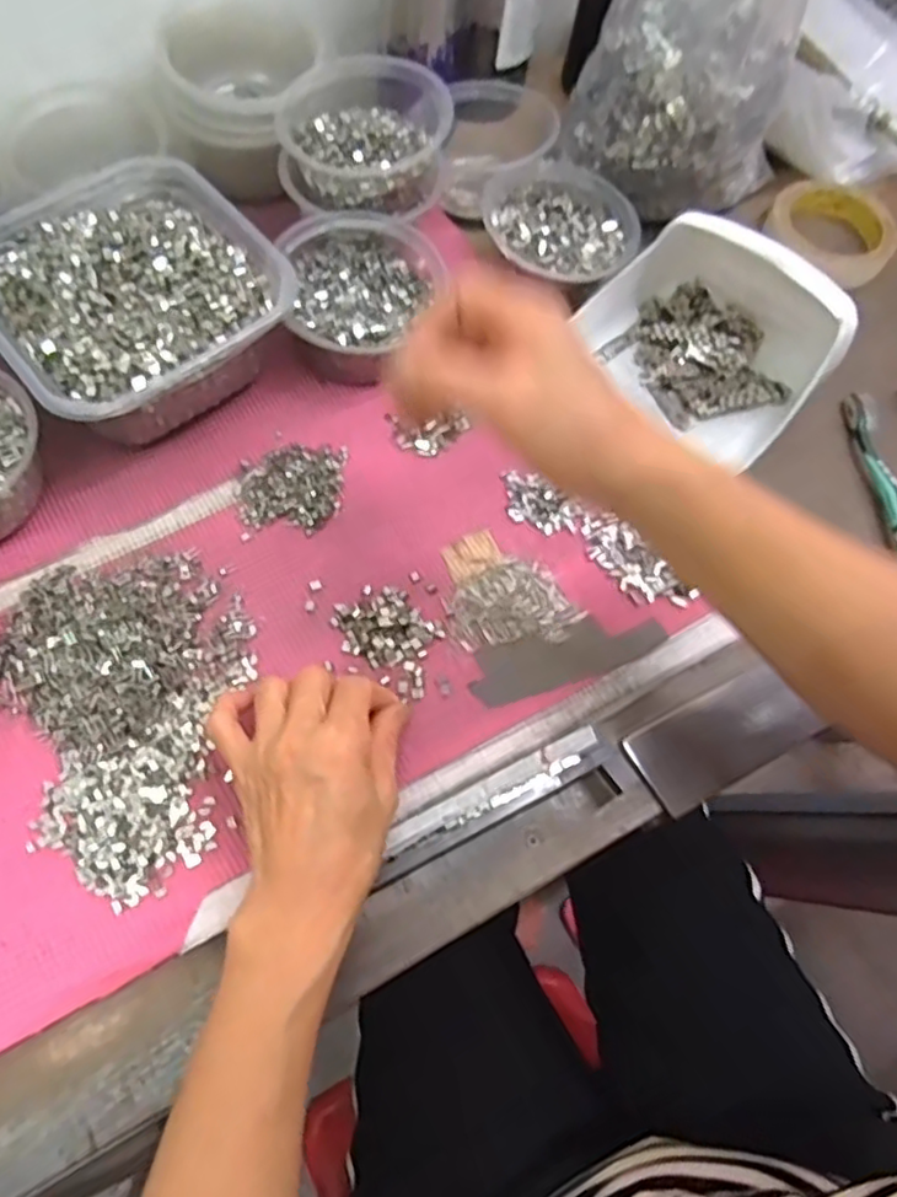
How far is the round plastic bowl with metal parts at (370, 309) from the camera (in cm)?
51.0
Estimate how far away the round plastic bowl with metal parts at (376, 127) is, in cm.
51.9
